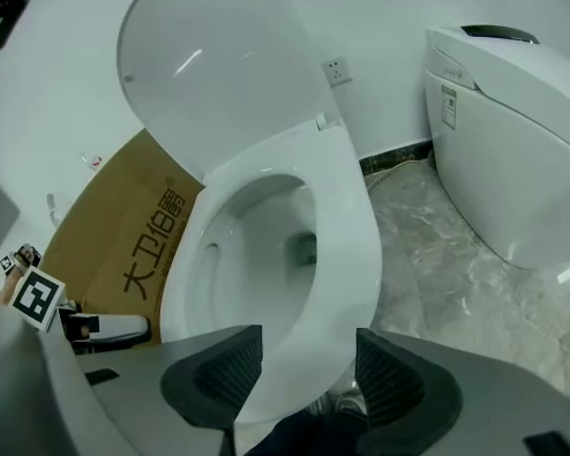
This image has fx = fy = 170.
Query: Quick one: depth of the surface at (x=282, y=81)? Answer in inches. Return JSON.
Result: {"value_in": 9.7}
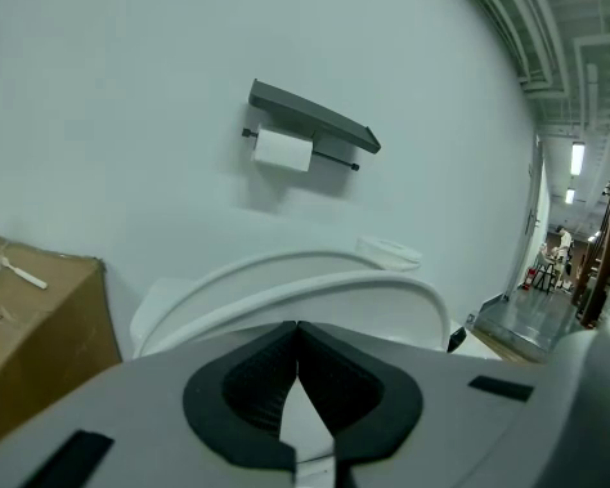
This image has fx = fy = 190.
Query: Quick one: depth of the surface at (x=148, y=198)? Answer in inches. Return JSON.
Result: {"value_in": 12.4}
